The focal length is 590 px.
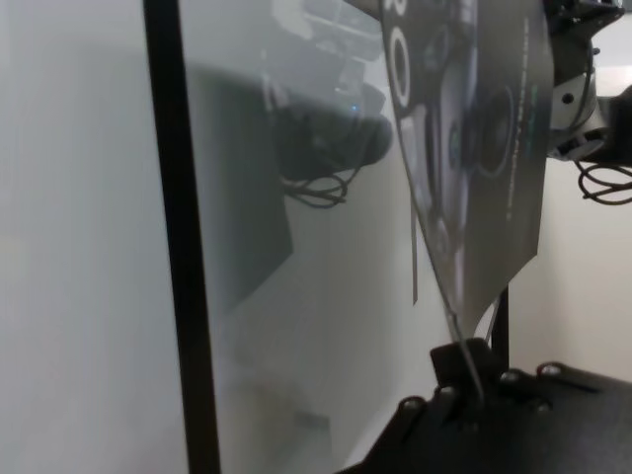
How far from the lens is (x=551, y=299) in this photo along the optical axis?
4.294 feet

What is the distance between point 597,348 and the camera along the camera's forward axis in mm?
1289

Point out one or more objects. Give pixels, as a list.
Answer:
- sheet [474,149]

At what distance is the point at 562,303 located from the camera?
1303mm

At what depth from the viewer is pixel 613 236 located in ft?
4.20

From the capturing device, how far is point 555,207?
1303 mm

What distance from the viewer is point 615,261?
1.29 metres
